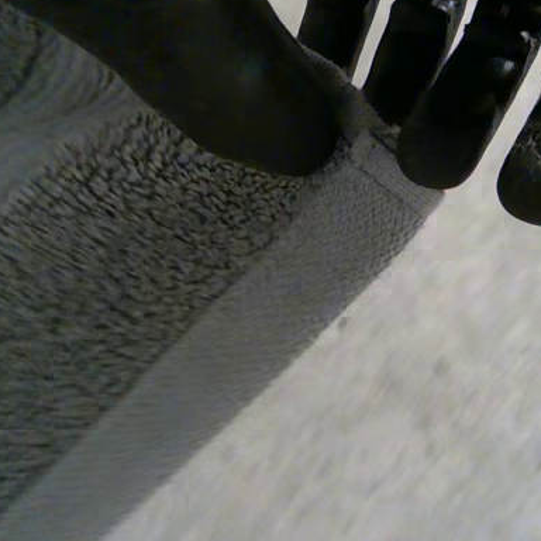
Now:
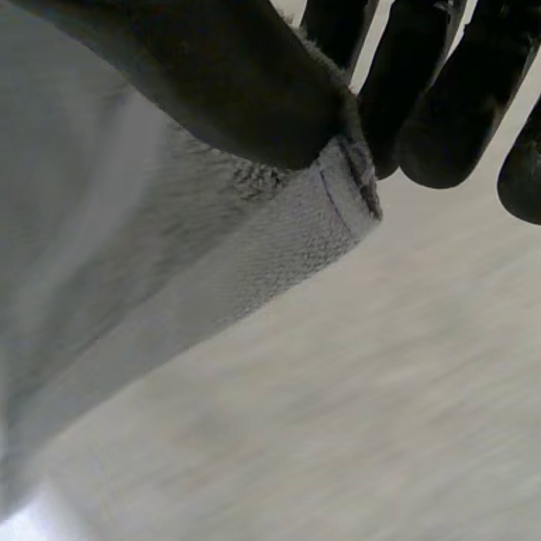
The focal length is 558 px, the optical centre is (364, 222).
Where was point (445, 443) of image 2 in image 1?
out of view
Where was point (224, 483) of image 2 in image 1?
out of view
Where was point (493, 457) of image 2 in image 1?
out of view
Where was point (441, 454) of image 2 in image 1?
out of view
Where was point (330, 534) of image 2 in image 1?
out of view
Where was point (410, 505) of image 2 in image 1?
out of view
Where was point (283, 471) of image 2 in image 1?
out of view
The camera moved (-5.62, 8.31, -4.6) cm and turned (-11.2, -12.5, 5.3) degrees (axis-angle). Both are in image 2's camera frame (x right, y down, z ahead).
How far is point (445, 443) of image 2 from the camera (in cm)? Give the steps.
In image 1: out of view, so can't triangulate
Estimated depth: about 54.6 cm
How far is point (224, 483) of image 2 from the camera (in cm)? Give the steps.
In image 1: out of view, so can't triangulate
Estimated depth: about 53.0 cm
